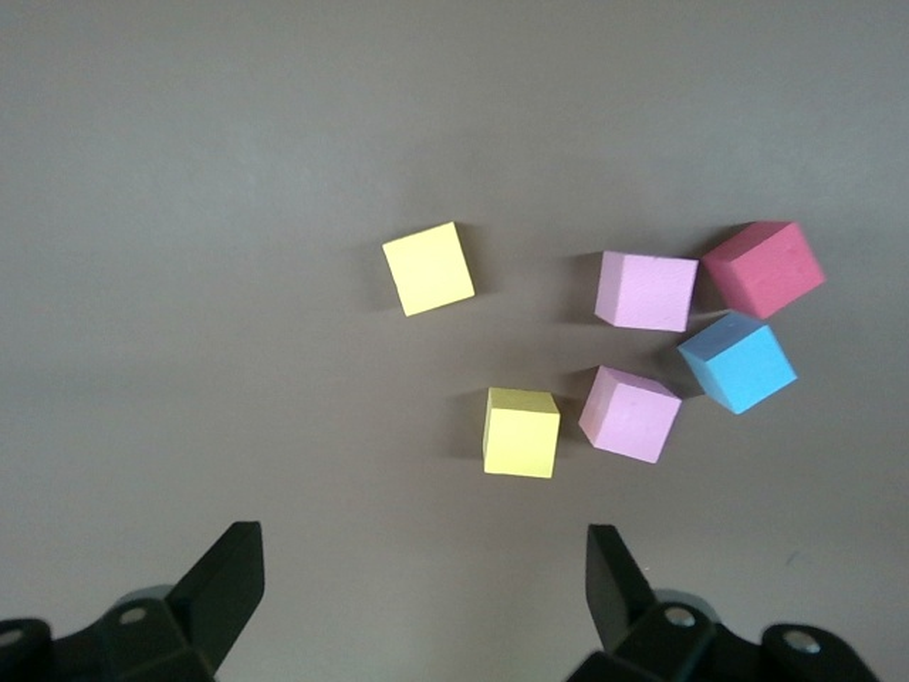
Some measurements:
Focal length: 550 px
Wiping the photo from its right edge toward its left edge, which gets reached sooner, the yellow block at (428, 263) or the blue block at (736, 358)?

The blue block.

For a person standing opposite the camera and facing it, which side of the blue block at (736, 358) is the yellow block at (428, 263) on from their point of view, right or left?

Right.

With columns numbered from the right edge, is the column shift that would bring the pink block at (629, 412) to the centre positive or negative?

Positive.

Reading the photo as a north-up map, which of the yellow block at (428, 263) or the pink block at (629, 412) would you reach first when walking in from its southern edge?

The pink block.

